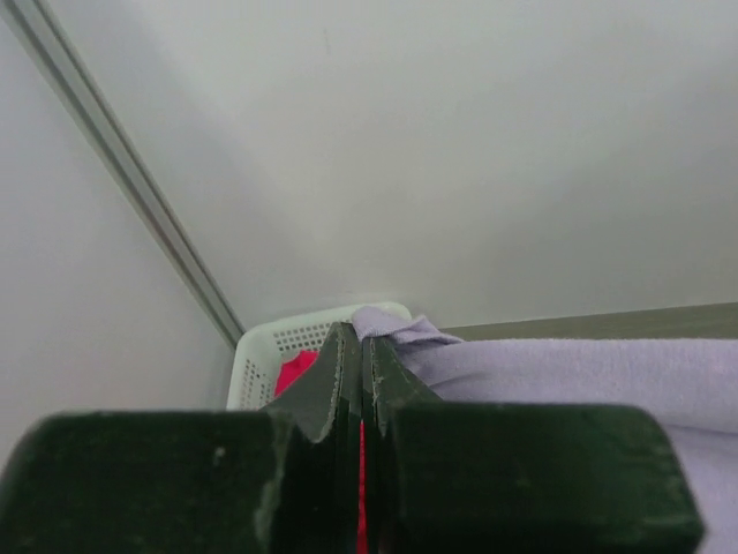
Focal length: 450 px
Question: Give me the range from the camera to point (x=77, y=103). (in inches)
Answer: 18.3 in

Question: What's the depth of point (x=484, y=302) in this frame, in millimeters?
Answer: 719 mm

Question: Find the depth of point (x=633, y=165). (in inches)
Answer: 20.9 in

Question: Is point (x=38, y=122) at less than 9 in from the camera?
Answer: Nope

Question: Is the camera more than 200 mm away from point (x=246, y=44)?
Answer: Yep

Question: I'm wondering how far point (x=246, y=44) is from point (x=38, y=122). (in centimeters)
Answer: 21.2 cm

